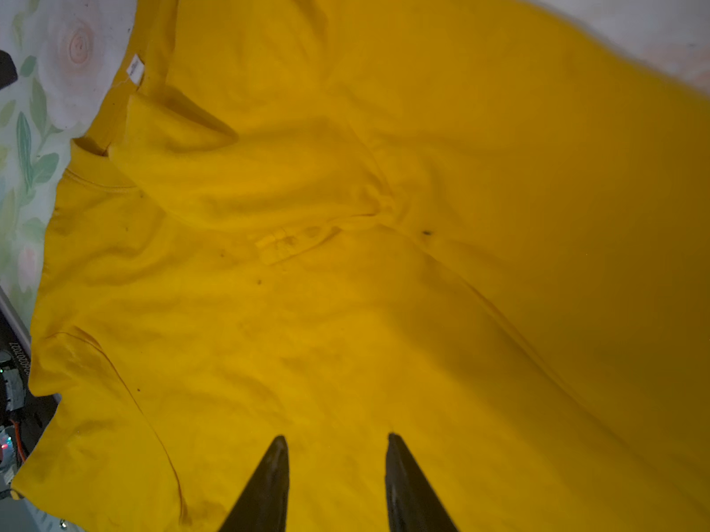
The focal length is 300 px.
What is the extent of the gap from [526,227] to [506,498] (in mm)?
112

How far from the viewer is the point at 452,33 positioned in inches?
5.33

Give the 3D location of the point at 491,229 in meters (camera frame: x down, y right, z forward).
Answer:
(-0.014, 0.059, 0.135)

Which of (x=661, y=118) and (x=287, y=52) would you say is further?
(x=287, y=52)

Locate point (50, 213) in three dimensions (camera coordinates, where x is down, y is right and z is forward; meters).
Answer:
(-0.044, -0.268, 0.248)

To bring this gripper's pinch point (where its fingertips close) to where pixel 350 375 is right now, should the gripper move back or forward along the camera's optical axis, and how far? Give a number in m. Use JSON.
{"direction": "forward", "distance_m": 0.064}

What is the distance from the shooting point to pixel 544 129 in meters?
0.128

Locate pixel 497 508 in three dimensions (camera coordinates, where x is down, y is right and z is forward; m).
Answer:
(0.102, 0.064, 0.134)

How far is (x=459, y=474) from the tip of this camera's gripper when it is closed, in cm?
8.1

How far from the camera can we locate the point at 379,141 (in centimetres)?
14.7

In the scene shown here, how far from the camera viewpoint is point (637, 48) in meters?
0.122

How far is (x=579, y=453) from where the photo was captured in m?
0.125

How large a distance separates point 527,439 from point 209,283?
18.7 cm

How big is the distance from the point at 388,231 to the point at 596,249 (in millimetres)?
83

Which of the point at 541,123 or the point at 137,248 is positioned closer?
the point at 541,123

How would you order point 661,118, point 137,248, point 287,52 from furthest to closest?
point 137,248
point 287,52
point 661,118

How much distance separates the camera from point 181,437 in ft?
0.645

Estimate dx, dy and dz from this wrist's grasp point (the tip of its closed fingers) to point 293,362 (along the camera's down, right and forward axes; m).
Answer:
(-0.002, -0.029, 0.076)

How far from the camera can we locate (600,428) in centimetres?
12.3

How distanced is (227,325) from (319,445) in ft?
0.286

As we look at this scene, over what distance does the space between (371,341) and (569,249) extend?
0.303 feet

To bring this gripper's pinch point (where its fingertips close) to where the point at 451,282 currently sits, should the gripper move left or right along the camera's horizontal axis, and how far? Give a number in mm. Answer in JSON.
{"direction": "right", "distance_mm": 51}

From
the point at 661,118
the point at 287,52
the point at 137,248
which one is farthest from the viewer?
the point at 137,248

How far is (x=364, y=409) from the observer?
15.3cm

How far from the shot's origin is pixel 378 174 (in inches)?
5.84

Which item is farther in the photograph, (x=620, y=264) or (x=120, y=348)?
(x=120, y=348)

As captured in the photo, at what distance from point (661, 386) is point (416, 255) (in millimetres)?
102
